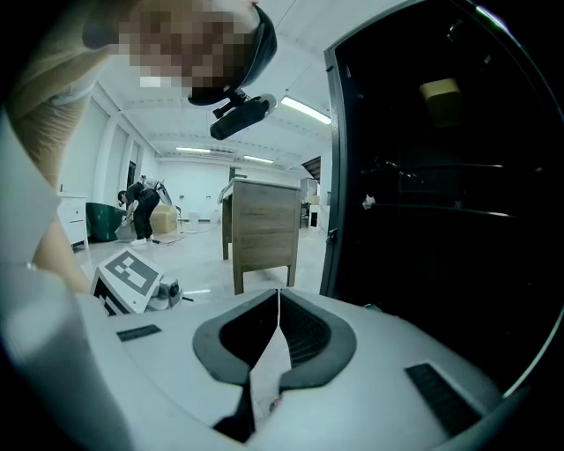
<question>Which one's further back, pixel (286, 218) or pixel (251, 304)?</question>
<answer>Pixel (286, 218).</answer>
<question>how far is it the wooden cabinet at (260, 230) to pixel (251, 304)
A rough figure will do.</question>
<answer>Around 32 in.</answer>
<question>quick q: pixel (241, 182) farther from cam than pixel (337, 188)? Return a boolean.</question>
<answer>True</answer>
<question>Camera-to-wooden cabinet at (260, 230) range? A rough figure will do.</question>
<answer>Around 34 in.</answer>
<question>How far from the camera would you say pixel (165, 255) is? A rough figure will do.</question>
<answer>Around 62 in.</answer>
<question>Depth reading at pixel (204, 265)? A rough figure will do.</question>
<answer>Around 56 in.</answer>
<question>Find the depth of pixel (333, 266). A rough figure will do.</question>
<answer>Around 9 in.</answer>
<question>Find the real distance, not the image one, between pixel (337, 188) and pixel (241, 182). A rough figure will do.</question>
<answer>Around 27 in.</answer>
